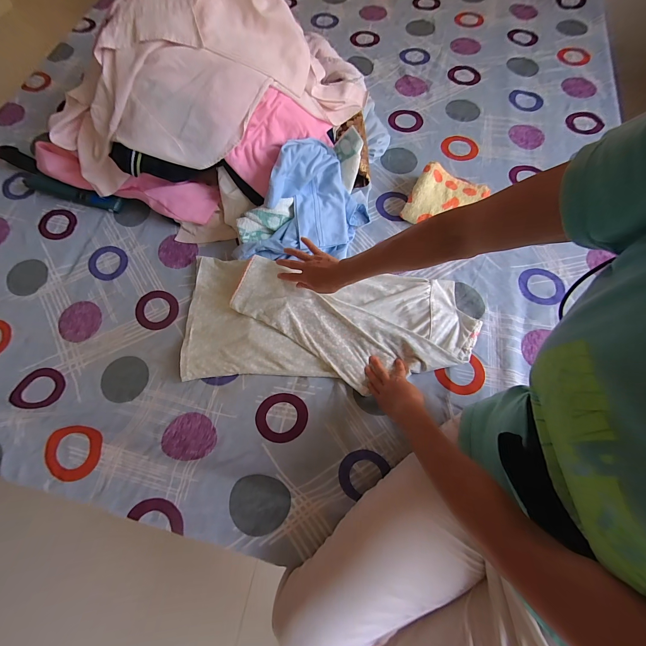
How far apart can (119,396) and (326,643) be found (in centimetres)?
51.7

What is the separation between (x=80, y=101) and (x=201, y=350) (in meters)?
0.589

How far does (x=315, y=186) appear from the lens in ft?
2.135

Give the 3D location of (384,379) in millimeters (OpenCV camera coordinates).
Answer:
(114, 105, 532)

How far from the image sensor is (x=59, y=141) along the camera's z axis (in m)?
0.635

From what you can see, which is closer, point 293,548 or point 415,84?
point 293,548

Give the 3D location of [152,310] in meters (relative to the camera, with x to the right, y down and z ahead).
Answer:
(-0.371, -0.027, 0.623)

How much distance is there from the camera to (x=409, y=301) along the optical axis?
0.602 metres

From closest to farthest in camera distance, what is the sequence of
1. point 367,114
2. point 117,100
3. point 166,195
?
point 117,100
point 166,195
point 367,114

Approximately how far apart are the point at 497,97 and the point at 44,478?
1374mm

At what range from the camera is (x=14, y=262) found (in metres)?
0.664

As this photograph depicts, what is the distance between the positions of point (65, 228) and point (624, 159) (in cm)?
97.3

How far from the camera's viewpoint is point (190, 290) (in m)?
0.641

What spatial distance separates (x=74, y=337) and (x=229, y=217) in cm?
41.8

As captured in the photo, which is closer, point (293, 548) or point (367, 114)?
point (293, 548)

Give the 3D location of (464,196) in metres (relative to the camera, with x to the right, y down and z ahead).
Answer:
(0.331, -0.296, 0.670)

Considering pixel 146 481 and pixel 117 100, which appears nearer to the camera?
pixel 146 481

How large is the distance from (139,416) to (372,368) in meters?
0.451

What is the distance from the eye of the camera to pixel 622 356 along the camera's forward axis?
0.599 ft

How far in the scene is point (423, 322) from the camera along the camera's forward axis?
0.583 m

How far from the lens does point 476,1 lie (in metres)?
0.982

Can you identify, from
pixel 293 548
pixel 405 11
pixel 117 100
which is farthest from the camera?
pixel 405 11

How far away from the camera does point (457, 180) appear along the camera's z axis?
27.01 inches
